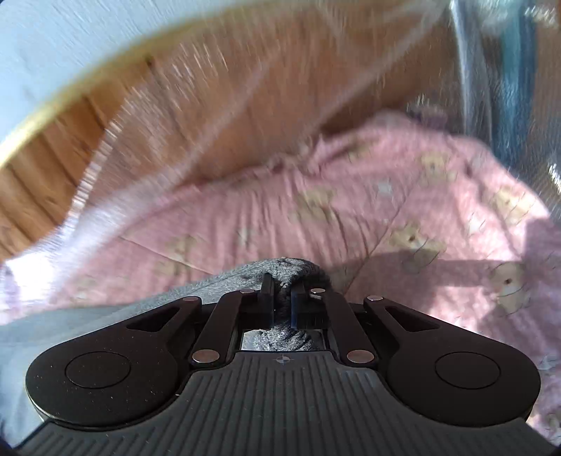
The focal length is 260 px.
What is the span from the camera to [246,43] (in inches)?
7.59

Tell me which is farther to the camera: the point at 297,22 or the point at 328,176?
the point at 328,176

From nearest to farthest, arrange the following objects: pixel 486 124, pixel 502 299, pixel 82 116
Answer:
1. pixel 502 299
2. pixel 82 116
3. pixel 486 124

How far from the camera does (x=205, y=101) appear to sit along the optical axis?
0.240 meters

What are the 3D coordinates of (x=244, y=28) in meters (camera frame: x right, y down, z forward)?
(-0.037, -0.177, 0.184)

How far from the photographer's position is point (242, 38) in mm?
189

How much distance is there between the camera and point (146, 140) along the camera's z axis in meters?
0.271

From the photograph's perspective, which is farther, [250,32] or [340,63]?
[340,63]

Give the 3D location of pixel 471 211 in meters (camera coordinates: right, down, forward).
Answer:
(0.211, -0.016, 0.244)

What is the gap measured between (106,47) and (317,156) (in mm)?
304

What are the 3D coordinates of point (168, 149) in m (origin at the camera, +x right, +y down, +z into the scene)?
(-0.140, -0.090, 0.281)

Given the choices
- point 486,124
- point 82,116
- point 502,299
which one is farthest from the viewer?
point 486,124

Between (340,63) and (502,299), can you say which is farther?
(340,63)

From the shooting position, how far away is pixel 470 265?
0.210 metres

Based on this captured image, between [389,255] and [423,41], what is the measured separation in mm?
277

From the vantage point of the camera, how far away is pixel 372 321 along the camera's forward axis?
79mm

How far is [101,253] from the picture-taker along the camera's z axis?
31.7 centimetres

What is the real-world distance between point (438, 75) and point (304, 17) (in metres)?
0.219

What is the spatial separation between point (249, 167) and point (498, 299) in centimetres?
33.8

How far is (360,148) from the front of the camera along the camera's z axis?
32.6 cm

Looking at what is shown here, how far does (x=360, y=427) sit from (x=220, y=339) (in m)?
0.042

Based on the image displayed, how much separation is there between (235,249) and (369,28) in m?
0.289

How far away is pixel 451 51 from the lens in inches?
9.94
